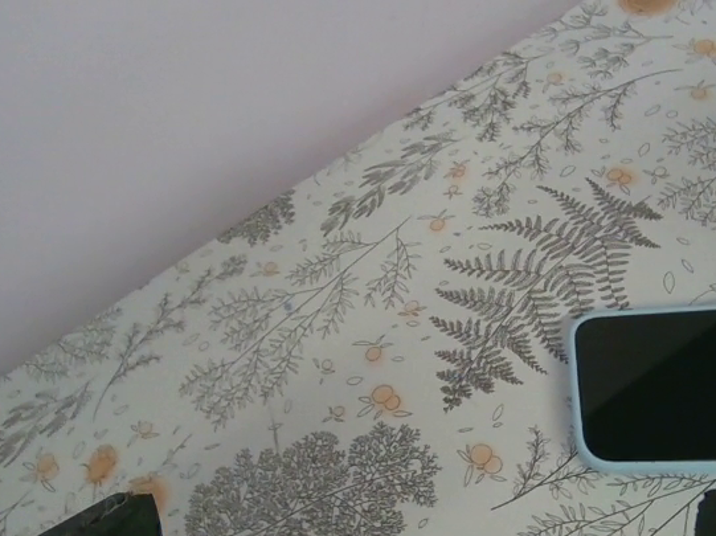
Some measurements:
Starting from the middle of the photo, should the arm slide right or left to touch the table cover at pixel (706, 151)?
Right.
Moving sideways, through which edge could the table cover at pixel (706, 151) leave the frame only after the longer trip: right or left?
Left.
